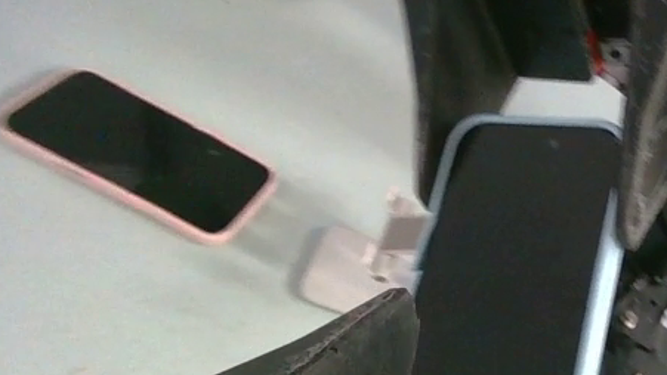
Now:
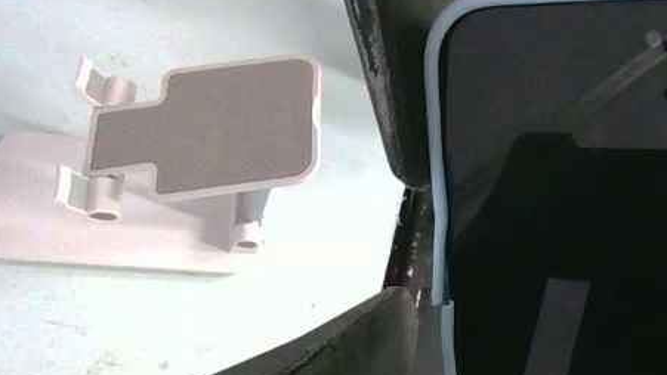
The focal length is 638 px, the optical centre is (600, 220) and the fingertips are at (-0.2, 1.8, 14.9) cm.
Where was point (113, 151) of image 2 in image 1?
[393, 240]
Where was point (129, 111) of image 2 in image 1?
[408, 217]
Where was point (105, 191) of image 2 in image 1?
[385, 263]
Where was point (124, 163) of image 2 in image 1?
[399, 247]
